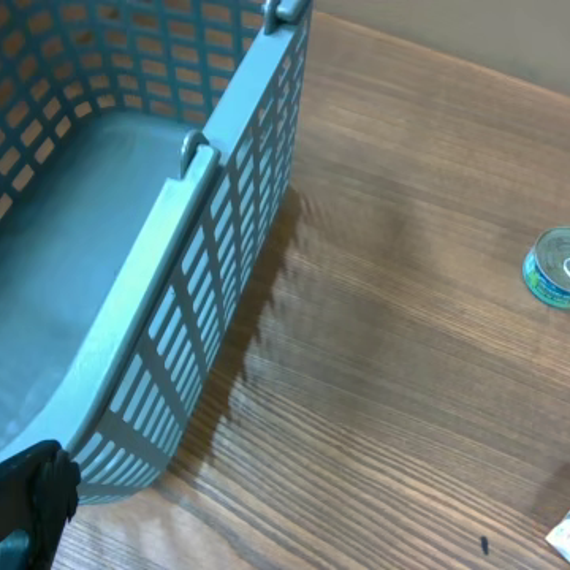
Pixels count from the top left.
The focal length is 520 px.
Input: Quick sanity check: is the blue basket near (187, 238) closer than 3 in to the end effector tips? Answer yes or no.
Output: No
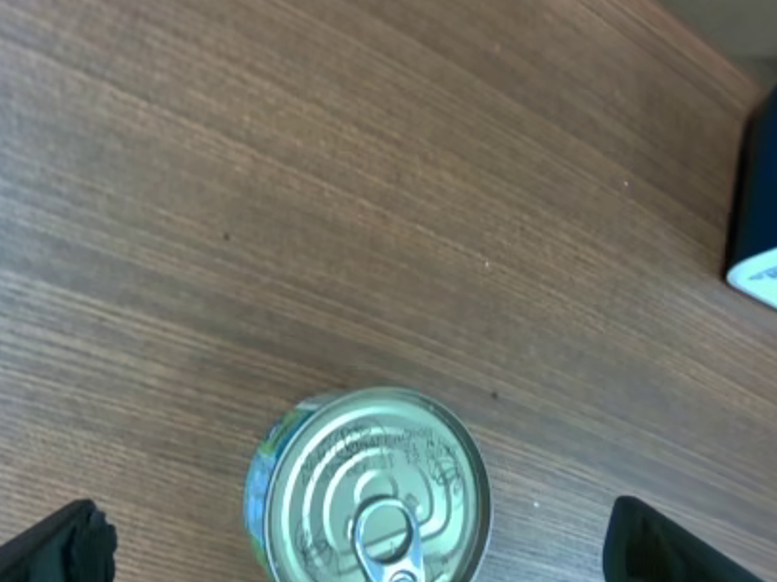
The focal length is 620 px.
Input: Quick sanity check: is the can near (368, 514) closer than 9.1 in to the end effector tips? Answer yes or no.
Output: Yes
